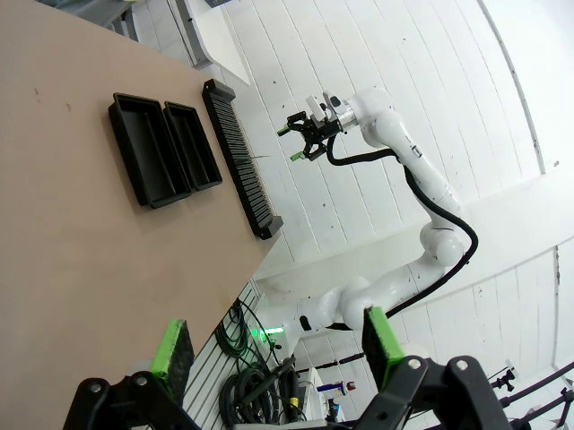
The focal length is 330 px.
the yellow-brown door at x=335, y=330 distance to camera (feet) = Not in view.
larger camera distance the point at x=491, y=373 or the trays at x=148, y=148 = point at x=491, y=373
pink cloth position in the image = Not in view.
